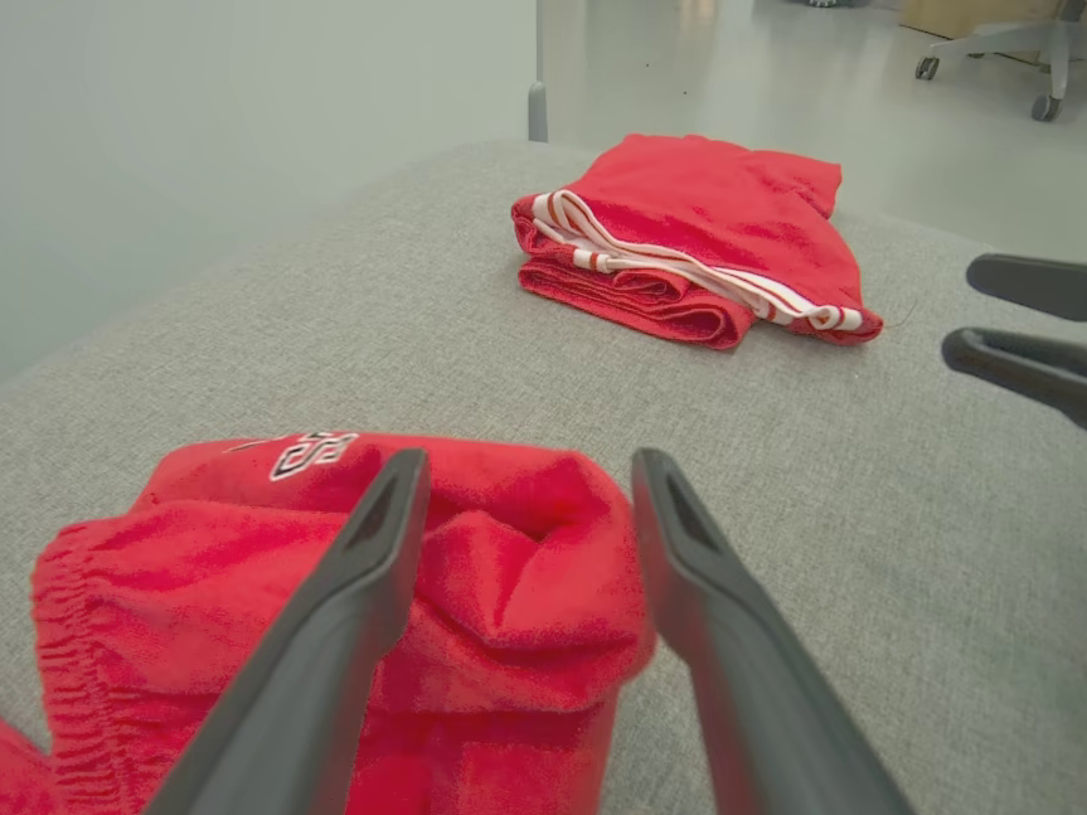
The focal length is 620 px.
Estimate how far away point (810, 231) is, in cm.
33.2
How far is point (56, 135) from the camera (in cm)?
50.6
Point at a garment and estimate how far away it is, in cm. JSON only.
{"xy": [682, 243], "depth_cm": 32.5}
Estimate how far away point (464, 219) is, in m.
0.418
